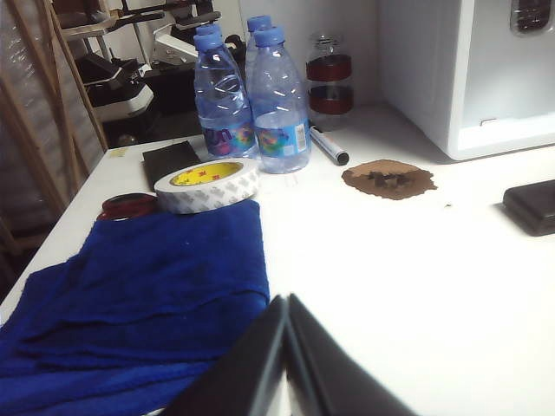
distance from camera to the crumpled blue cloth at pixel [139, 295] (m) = 0.3
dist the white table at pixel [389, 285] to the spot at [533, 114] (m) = 0.3
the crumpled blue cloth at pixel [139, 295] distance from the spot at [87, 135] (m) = 1.8
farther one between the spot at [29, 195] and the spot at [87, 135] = spot at [87, 135]
